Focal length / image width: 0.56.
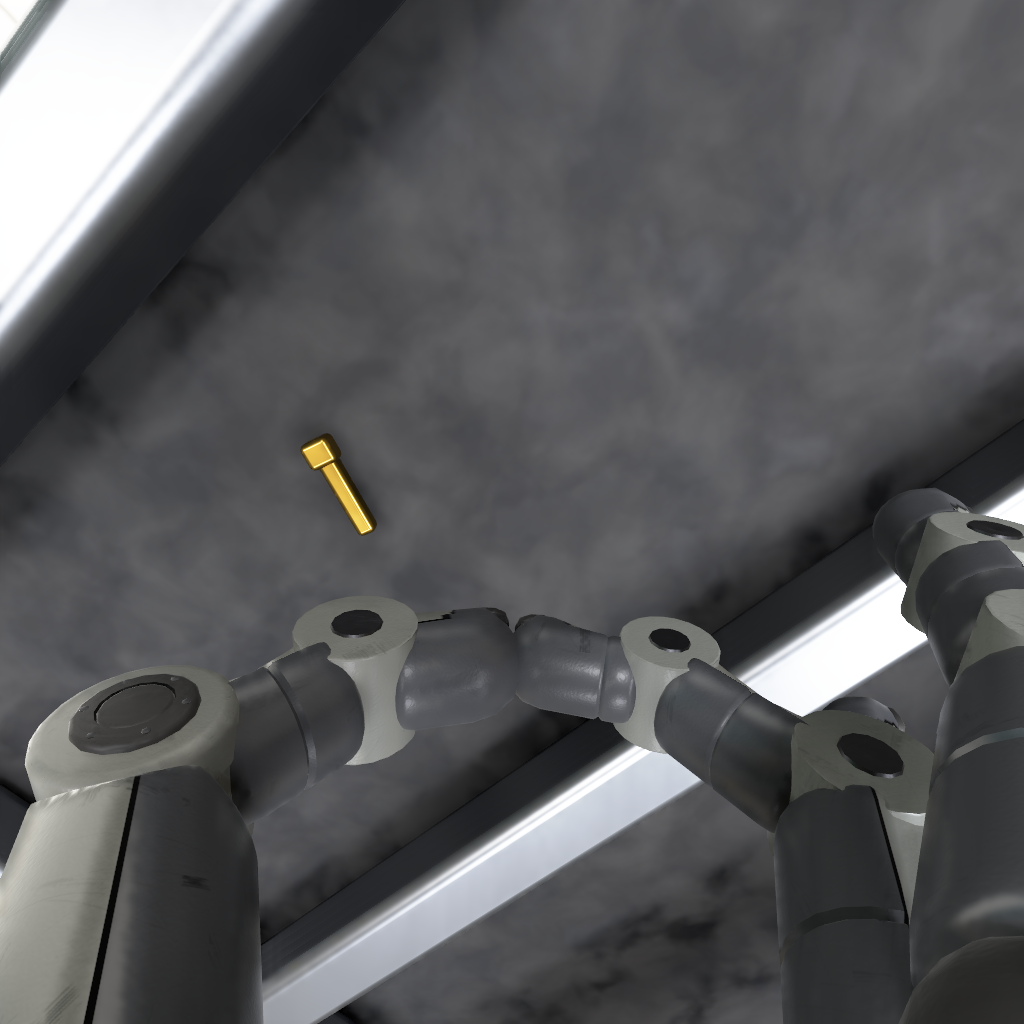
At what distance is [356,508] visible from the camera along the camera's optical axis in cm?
29.9

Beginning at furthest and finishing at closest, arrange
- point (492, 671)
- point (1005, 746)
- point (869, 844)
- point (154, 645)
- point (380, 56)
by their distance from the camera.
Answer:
point (154, 645) > point (380, 56) > point (492, 671) > point (869, 844) > point (1005, 746)

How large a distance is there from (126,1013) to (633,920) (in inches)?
17.51

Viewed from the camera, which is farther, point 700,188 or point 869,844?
point 700,188

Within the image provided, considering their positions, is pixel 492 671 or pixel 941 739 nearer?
pixel 941 739

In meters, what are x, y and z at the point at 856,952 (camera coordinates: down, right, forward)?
(0.051, 0.040, 0.069)

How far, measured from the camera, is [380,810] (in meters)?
0.38

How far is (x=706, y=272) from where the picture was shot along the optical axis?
10.60 inches

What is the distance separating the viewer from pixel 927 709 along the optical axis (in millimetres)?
351

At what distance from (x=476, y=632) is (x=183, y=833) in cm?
6.3

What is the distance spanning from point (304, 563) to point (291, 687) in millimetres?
226

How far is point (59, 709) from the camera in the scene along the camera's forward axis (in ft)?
0.31

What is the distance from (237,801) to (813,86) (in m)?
0.32

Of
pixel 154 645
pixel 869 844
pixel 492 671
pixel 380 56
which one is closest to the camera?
pixel 869 844

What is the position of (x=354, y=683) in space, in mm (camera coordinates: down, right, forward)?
(33, -30, 114)

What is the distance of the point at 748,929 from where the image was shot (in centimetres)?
41.5

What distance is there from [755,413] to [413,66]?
0.701ft

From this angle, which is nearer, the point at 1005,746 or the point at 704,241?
the point at 1005,746

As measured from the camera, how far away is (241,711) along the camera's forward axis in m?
0.10

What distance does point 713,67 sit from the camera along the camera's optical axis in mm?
243

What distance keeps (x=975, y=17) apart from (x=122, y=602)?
0.48 metres

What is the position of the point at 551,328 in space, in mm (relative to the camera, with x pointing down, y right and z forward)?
(-86, 18, 278)

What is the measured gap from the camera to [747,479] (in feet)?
0.99
